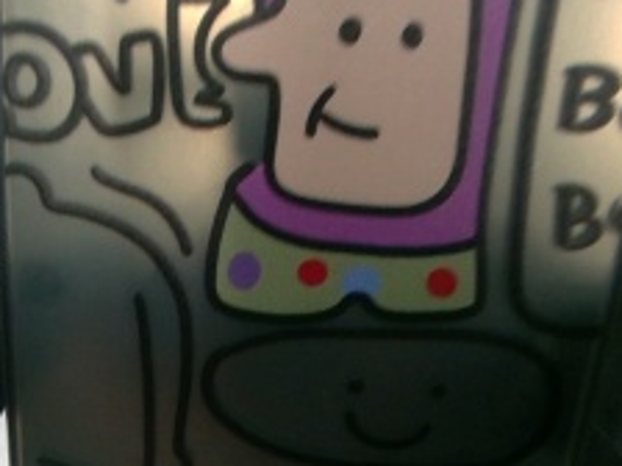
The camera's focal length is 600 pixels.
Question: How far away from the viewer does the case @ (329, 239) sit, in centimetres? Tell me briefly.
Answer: The camera is 7.2 cm from the case @ (329, 239).

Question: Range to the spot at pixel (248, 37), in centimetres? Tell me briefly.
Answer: That's 6.5 cm.

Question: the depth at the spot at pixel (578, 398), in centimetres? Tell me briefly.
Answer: The spot at pixel (578, 398) sits about 8.0 cm away.

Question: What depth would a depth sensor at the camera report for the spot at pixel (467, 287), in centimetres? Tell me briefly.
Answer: Maybe 7.4 cm.

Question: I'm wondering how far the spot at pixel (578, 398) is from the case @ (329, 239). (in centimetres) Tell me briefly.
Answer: ~3.7 cm

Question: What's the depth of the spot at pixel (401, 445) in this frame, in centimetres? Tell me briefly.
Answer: The spot at pixel (401, 445) sits about 7.9 cm away.

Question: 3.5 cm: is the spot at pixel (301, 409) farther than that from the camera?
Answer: yes

